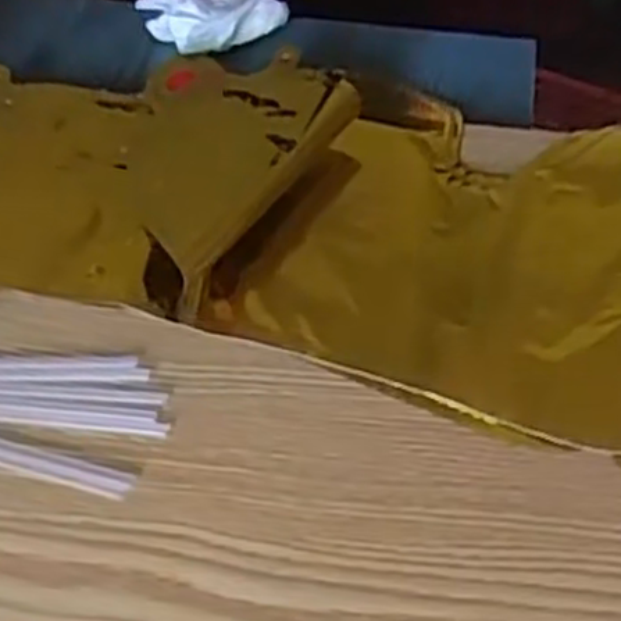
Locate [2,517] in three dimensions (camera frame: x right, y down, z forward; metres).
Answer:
(-0.110, 0.074, 0.390)

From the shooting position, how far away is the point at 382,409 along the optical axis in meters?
0.411

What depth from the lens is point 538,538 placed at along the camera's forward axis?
0.376 metres

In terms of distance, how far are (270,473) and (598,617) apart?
128 millimetres

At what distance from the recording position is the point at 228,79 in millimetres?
522

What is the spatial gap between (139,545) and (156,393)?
0.208ft

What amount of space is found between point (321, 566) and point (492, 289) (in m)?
0.147

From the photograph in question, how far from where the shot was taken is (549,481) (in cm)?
38.8

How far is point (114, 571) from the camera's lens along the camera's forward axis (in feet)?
1.231

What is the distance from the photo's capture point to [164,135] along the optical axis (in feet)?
1.668

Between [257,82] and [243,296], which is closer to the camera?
[243,296]

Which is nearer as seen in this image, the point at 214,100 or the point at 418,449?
the point at 418,449

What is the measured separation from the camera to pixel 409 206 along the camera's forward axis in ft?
1.596

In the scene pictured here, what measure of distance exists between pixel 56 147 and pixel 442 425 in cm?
23.1

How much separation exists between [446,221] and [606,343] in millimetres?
94

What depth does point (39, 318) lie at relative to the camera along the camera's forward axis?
17.60 inches

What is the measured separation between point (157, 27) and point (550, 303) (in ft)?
0.921

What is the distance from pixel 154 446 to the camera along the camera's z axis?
1.324 ft

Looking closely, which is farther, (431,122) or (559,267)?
(431,122)

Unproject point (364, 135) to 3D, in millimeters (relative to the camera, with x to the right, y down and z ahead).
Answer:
(27, -88, 522)

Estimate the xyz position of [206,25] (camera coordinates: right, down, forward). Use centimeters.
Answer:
(-5.6, -15.3, 56.4)

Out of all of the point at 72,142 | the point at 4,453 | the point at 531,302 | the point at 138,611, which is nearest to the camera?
the point at 138,611

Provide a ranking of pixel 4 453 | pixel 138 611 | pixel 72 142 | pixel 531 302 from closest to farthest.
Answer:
pixel 138 611 → pixel 4 453 → pixel 531 302 → pixel 72 142
